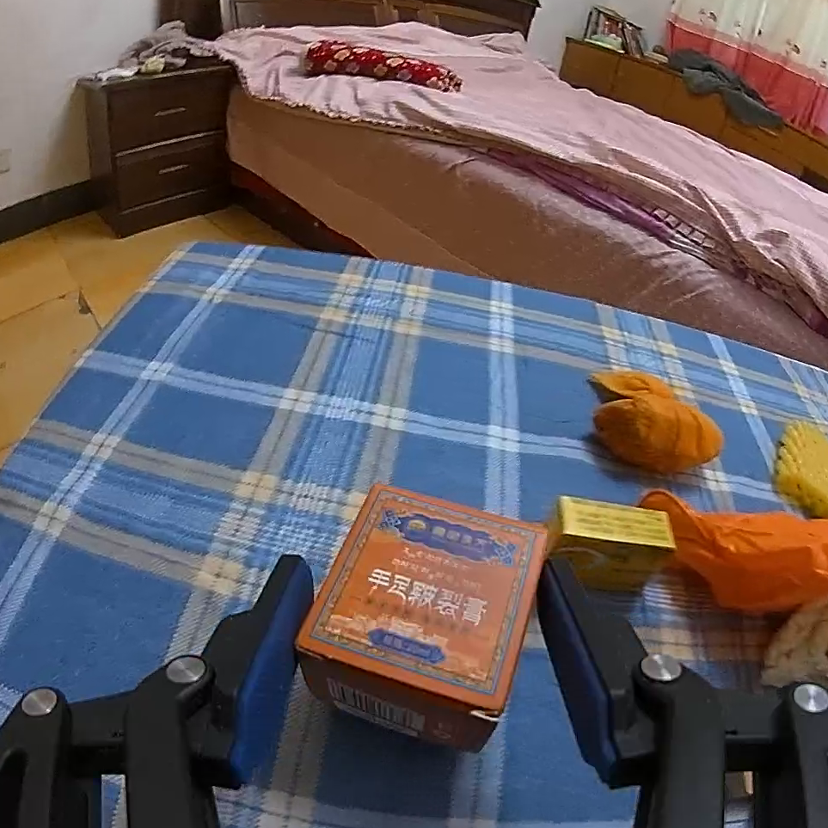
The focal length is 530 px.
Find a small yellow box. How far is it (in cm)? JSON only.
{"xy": [610, 544], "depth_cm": 15.3}
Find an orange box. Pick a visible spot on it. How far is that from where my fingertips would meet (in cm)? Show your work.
Where the fingertips would meet: at (429, 570), depth ≈ 13.1 cm
Orange box: at (410, 637), depth ≈ 9.8 cm
Ahead = object depth - fingertip depth = 9.8 - 13.1 = -3.3 cm
Right of the fingertips ≈ -0.4 cm
Down from the fingertips ≈ 0.5 cm
Total distance = √(ahead² + right² + down²) = √((-3.3)² + (-0.4)² + 0.5²) = 3.4 cm
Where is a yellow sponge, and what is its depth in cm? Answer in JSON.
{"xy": [816, 474], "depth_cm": 21.6}
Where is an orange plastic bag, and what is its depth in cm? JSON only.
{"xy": [769, 560], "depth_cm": 14.3}
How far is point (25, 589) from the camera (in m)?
0.128
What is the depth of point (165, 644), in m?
0.130
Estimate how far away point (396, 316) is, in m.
0.266
